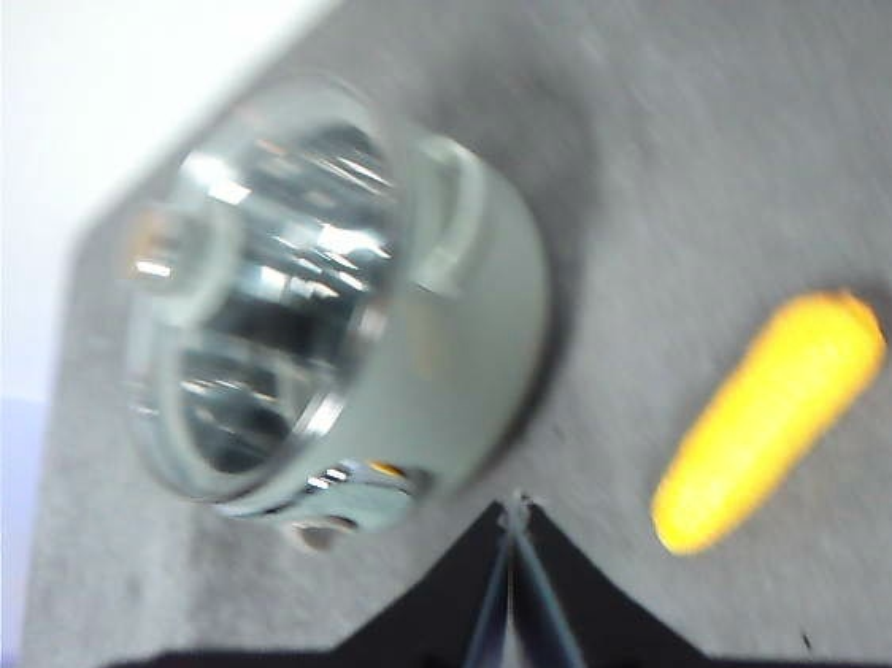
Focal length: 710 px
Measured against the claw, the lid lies left.
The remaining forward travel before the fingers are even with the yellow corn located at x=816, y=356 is 6 inches.
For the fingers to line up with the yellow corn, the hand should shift 5 inches right.
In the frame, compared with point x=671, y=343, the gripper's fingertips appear lower.
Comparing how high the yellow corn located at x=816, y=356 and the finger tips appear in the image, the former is higher.
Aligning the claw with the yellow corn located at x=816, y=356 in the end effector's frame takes 5 inches right and 1 inch down.
